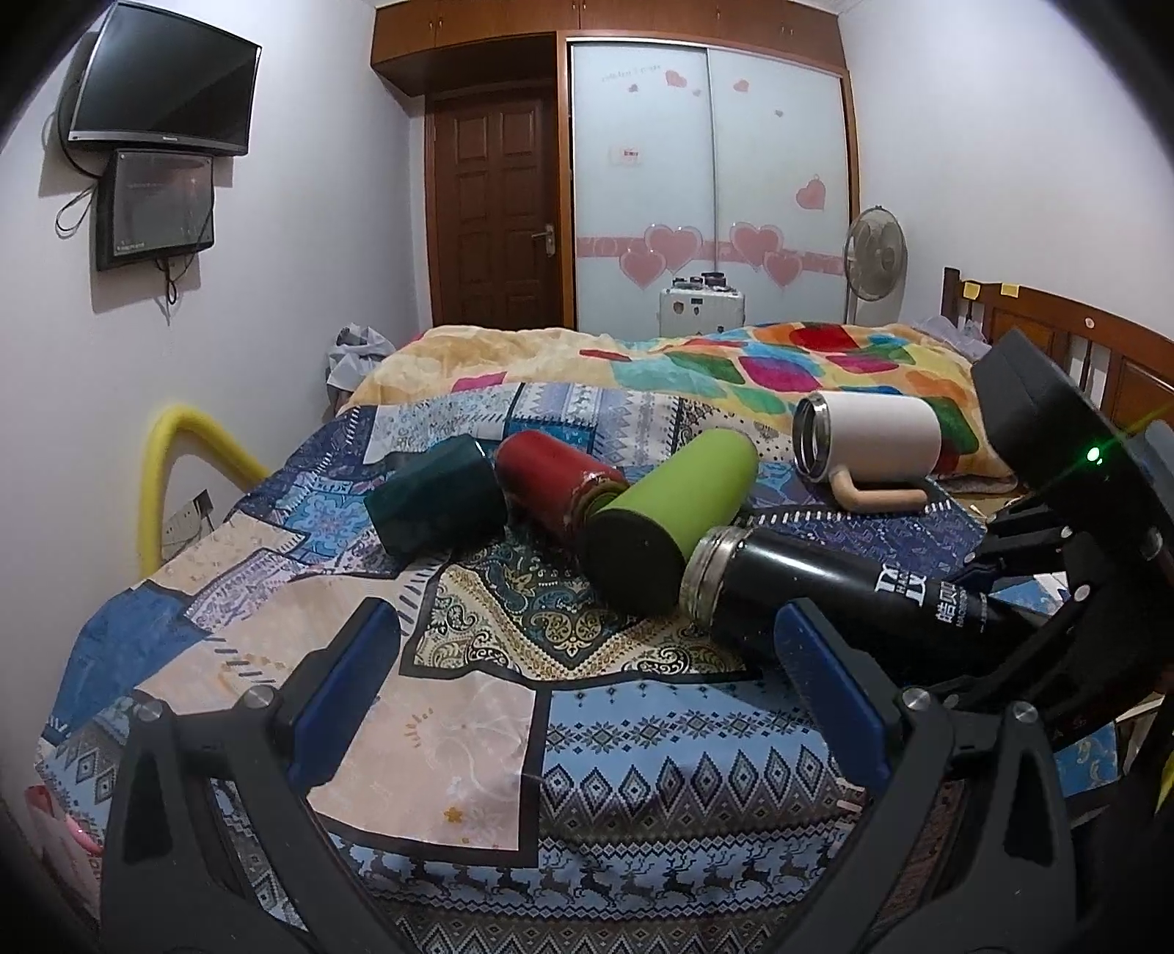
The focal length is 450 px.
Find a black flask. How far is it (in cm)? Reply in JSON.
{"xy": [821, 587], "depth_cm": 16.4}
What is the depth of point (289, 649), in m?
0.209
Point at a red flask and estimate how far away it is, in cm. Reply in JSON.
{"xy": [557, 483], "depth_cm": 28.8}
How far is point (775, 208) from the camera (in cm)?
183.6
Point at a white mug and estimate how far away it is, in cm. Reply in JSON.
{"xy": [866, 439], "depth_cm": 33.0}
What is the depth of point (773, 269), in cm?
197.5
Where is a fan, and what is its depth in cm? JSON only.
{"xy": [872, 249], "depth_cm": 142.7}
